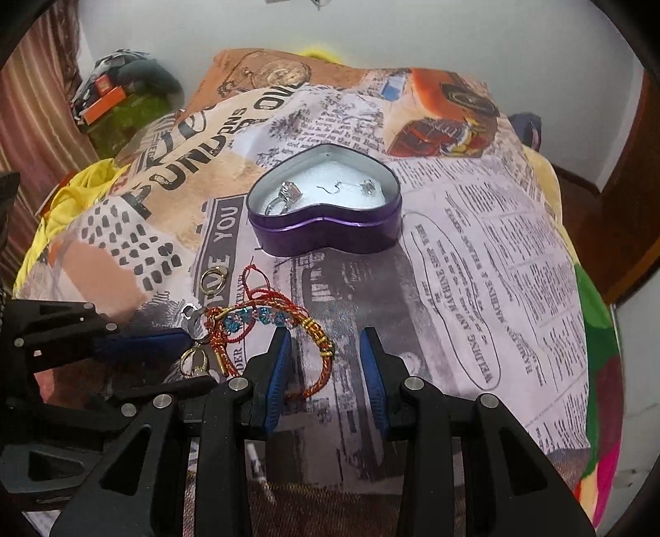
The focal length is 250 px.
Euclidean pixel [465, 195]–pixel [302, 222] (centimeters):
13.8
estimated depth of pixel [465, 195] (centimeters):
17.9
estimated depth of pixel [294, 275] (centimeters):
15.1
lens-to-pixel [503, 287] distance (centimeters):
13.0
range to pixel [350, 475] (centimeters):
8.1
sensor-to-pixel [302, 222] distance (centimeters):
14.7
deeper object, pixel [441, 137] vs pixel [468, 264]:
pixel [441, 137]
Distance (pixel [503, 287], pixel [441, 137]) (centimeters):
20.8
